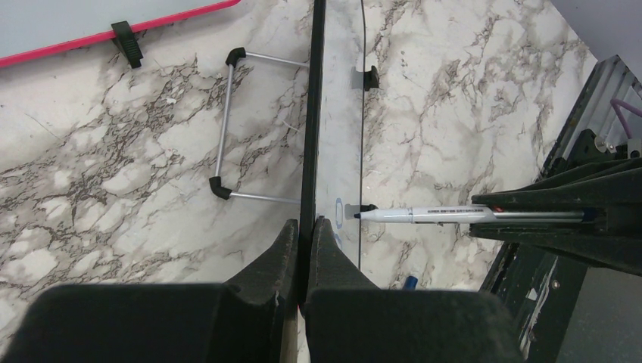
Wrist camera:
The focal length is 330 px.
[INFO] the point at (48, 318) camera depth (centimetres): 3
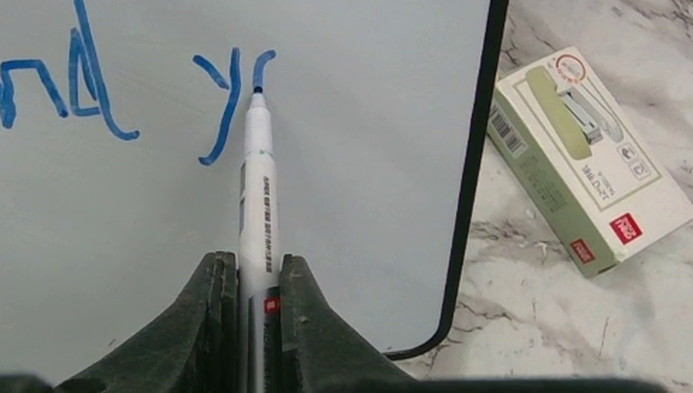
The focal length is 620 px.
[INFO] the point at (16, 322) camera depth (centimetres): 23
